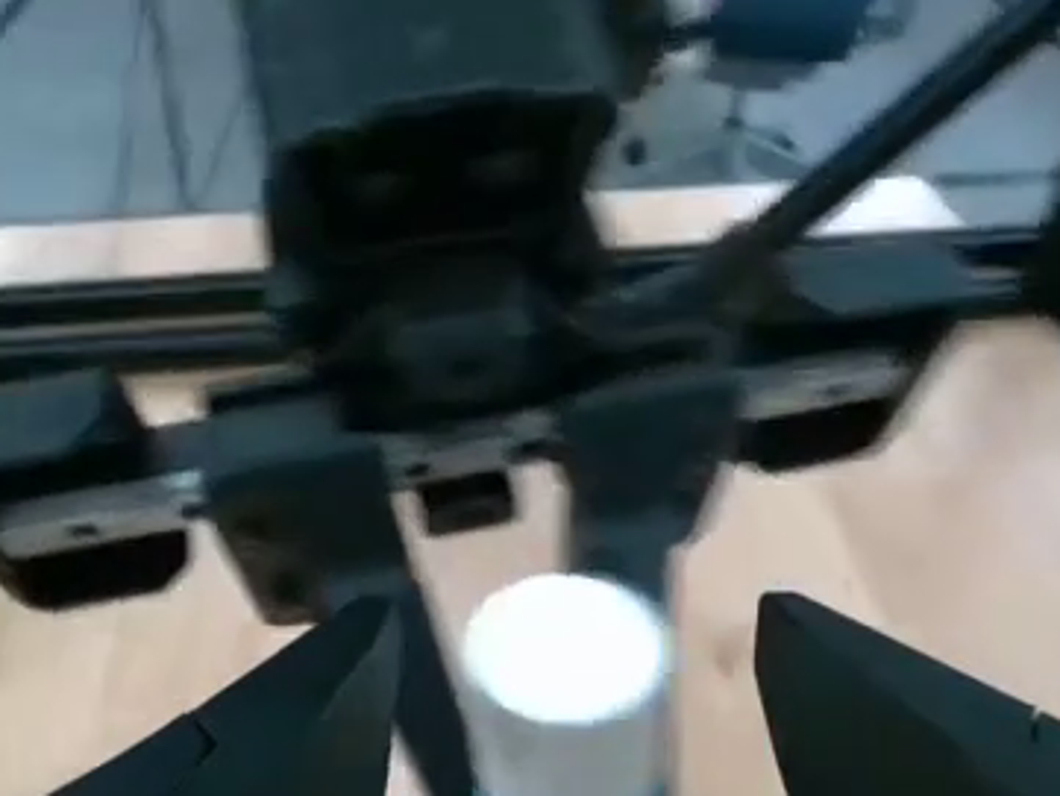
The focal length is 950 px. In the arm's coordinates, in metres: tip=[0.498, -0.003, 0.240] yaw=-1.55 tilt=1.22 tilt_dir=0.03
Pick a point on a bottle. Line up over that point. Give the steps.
Bottle: at (568, 729)
Where the gripper would land: (571, 624)
Error right in the image ≈ -0.002 m
Error up in the image ≈ -0.018 m
Image right, in the arm's axes = (cos(yaw), sin(yaw)) = (cos(-1.55), sin(-1.55)) = (0.021, -1.000)
Image up, in the arm's axes = (-sin(yaw), cos(yaw)) = (1.000, 0.021)
Move = error right * image right + error up * image up = -0.002 * (0.021, -1.000) + (-0.018) * (1.000, 0.021) = (-0.018, 0.002) m
Goal = tip + move = (0.498, -0.003) + (-0.018, 0.002) = (0.480, -0.001) m
Distance to move = sqrt((-0.018)^2 + 0.002^2) = 0.018 m
Lined up before the move (within 0.02 m)? 0.018 < 0.02, so yes
